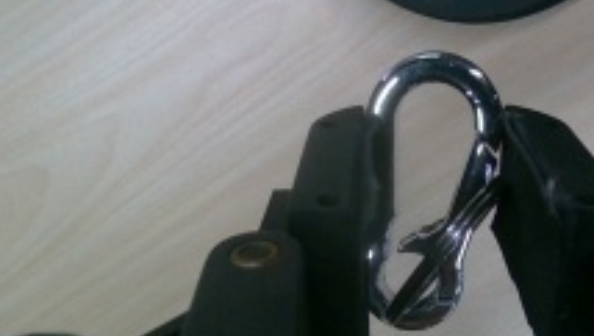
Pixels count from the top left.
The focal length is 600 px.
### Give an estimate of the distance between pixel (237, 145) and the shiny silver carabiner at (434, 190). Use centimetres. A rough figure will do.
~10 cm

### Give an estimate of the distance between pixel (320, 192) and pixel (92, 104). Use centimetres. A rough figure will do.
~23 cm

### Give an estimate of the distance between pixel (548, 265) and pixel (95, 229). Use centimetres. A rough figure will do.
~26 cm

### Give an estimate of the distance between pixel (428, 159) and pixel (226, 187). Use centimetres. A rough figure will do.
~10 cm

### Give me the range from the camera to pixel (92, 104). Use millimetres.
~289 mm

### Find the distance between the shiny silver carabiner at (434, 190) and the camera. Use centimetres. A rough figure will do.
~28 cm

